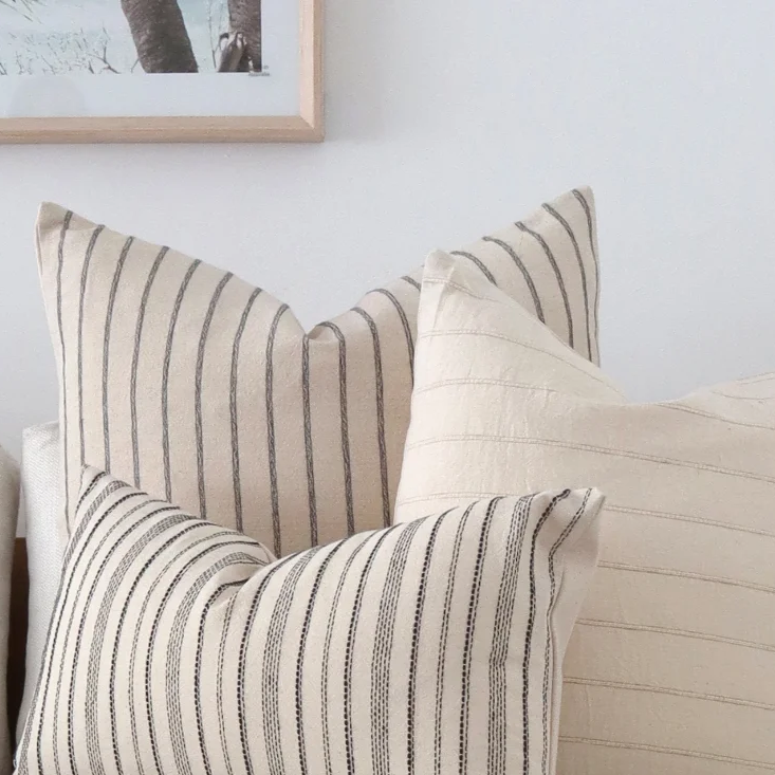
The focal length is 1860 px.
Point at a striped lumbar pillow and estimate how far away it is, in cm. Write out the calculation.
Pixel: (314, 677)
Opposite edges: (39, 681), (559, 672)
Size in the image = sqrt((559 - 39)^2 + (681 - 672)^2) = 520 px
True size: about 49.0 cm
Distance = focal length * true size / size in the image = 1860 * 49.0 / 520 = 175.3 cm
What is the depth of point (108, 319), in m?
2.21
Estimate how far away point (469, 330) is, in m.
1.99
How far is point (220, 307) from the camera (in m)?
2.21
